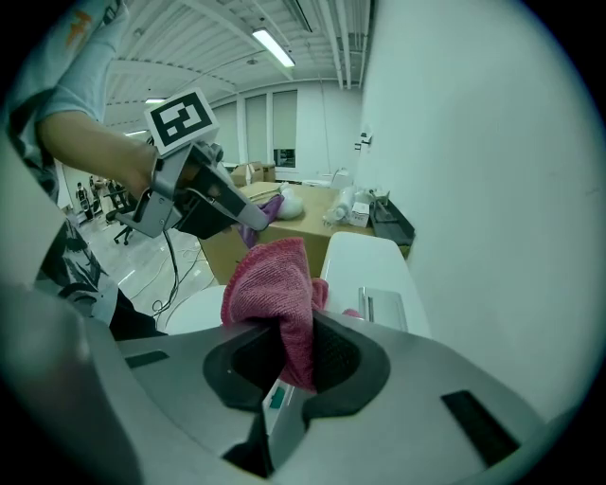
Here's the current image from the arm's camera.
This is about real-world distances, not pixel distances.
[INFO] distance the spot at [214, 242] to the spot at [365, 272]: 606 mm
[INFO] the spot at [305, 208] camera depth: 582 mm
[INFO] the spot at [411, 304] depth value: 126 mm
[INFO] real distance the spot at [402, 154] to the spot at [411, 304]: 580 mm
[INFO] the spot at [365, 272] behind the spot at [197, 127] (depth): 81 mm
